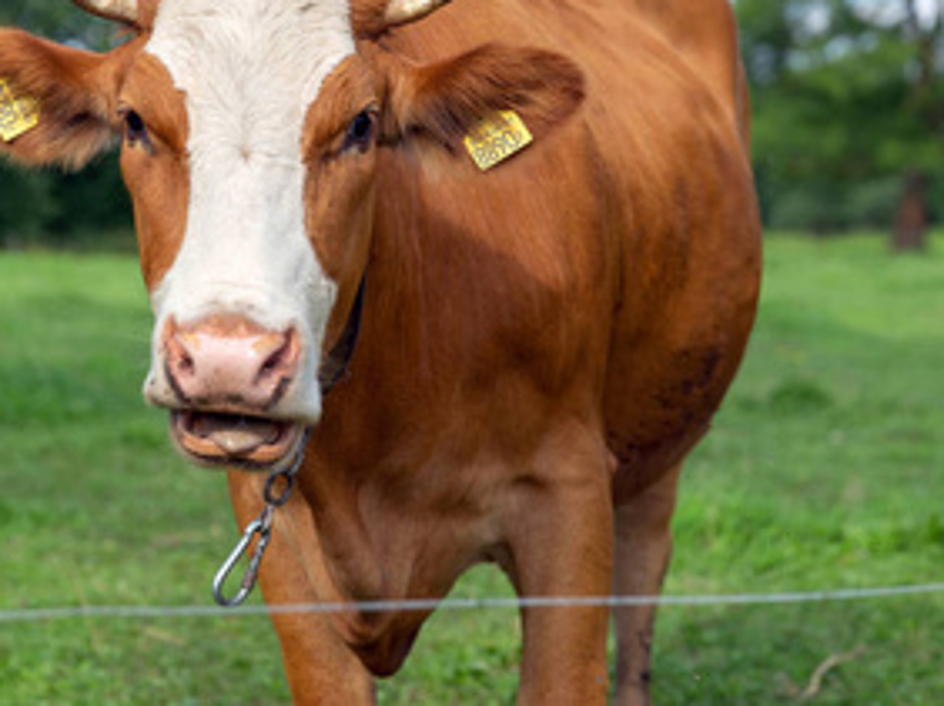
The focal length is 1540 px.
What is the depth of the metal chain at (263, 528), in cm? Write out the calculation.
Endpoints: (307, 432), (216, 605)
Real size: about 39.1 cm
Size in the image = sqrt((307 - 216)^2 + (605 - 432)^2) = 195 px
Distance from the camera = focal length * real size / size in the image = 1540 * 39.1 / 195 = 308.8 cm
